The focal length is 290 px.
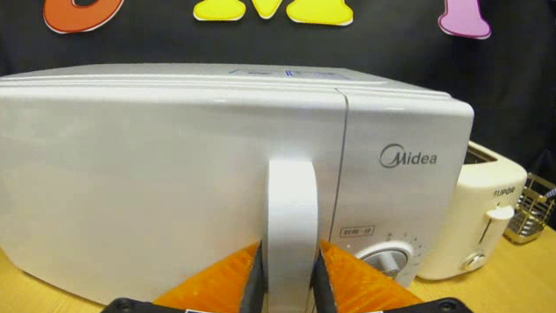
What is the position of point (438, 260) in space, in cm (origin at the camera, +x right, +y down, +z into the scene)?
(16.1, 13.0, 23.8)

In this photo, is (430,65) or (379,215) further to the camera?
(430,65)

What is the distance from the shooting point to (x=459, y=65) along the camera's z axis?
0.502m

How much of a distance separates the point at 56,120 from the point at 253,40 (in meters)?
0.483

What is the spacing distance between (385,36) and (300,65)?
0.643ft

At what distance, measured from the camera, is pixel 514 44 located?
1.498 ft

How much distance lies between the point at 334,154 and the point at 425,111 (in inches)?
1.85

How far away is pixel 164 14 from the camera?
481 millimetres

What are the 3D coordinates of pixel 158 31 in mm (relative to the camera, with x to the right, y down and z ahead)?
(-257, -287, 492)

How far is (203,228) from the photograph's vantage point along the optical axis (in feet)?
0.426

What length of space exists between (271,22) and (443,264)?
549 mm

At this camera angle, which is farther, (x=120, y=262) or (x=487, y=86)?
(x=487, y=86)

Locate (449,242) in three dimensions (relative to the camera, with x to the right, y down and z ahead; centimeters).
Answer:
(16.2, 10.2, 22.5)

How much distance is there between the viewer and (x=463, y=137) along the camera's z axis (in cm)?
11.7

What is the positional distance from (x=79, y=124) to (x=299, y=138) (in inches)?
4.09

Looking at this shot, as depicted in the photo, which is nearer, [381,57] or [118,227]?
[118,227]

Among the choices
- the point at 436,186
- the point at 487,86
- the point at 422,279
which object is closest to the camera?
the point at 436,186

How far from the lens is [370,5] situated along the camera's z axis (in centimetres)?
48.2

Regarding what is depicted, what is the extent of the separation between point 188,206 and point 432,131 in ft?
0.391

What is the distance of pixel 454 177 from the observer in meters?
0.126

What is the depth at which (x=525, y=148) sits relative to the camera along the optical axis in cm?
54.4

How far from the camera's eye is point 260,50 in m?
0.525

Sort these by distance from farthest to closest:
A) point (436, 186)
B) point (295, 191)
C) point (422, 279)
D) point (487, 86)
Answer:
point (487, 86) → point (422, 279) → point (436, 186) → point (295, 191)
